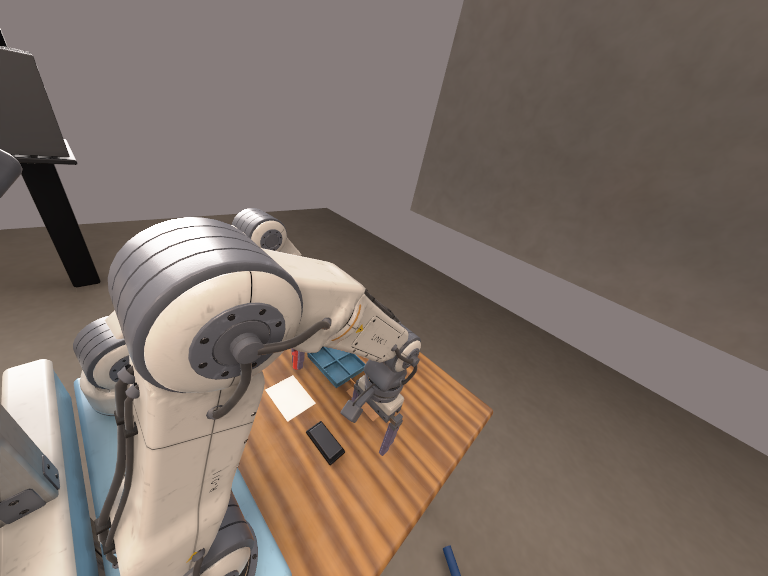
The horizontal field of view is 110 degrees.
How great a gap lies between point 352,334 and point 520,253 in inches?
211.65

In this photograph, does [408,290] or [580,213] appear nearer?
[408,290]

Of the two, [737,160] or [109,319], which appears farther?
[737,160]

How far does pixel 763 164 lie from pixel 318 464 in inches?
207.53

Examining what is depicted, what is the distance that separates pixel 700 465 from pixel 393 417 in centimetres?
294.0

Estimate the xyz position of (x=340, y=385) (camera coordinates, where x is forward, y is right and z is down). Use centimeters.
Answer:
(93.7, -15.1, 33.8)

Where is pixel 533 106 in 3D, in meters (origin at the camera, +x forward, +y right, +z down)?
(4.271, 2.360, -2.865)

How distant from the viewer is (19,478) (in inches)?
11.59

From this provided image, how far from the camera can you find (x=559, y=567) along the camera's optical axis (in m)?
1.31

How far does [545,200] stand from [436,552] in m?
4.85

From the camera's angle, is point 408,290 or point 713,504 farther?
point 408,290

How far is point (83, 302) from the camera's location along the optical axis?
2081mm

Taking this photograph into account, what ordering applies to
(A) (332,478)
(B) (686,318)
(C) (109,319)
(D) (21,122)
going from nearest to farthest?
(C) (109,319), (A) (332,478), (D) (21,122), (B) (686,318)

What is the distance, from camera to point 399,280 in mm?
3397

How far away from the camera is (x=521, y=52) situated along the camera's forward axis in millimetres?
4198

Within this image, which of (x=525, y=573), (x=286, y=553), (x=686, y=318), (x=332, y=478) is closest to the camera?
(x=286, y=553)

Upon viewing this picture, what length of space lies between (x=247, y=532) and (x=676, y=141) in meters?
5.33

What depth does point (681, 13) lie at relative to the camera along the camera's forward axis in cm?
311.0

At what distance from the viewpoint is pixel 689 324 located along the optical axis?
3.72 m

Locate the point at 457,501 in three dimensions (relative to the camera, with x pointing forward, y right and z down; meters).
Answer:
(1.458, 0.396, 1.150)

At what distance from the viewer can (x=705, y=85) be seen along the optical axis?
10.255ft

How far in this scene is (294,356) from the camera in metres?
0.93

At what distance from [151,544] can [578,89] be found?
18.363ft
